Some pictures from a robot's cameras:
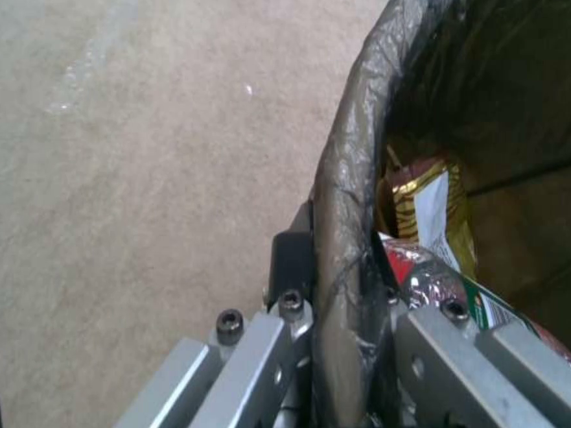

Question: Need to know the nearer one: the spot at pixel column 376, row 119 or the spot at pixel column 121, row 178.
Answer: Pretty sure it's the spot at pixel column 376, row 119.

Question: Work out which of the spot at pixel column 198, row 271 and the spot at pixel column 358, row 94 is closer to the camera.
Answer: The spot at pixel column 358, row 94, it seems.

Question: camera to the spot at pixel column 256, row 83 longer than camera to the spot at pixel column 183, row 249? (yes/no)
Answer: yes

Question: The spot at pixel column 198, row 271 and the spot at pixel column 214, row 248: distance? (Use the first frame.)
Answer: ~2.7 centimetres

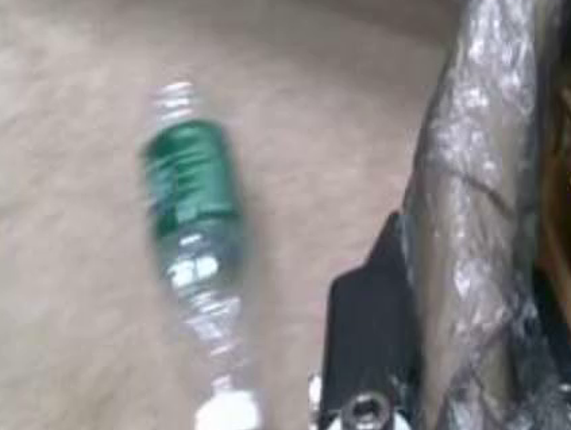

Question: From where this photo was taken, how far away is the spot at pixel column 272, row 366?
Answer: Roughly 44.0 centimetres from the viewpoint.

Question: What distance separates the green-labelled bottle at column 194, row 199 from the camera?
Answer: The camera is 43.0 centimetres from the green-labelled bottle at column 194, row 199.

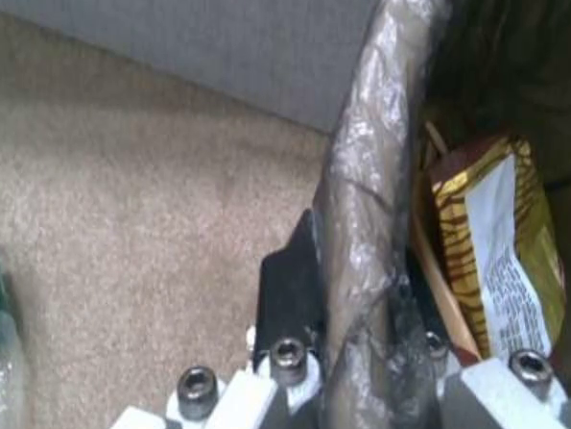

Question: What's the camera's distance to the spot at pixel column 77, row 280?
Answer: The spot at pixel column 77, row 280 sits about 43.0 centimetres away.

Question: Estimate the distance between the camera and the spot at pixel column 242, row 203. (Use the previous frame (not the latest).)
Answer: Somewhere near 48.7 centimetres.

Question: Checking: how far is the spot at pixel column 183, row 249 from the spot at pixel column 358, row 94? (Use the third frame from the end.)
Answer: That's roughly 31.1 centimetres.

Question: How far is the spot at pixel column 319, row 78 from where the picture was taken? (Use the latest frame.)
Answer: It's 45.0 centimetres away.

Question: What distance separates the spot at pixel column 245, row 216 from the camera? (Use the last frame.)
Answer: It's 47.6 centimetres away.

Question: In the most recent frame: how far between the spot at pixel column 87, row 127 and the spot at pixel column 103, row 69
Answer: My estimate is 5.7 centimetres.

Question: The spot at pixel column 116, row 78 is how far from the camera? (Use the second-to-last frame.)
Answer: The depth is 50.7 centimetres.

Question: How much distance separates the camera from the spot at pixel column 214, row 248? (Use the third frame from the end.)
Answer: About 38.2 centimetres from the camera.

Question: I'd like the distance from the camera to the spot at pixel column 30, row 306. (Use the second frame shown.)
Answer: It's 43.7 centimetres away.

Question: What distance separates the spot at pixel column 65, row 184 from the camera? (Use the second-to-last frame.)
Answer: 47.1 centimetres.

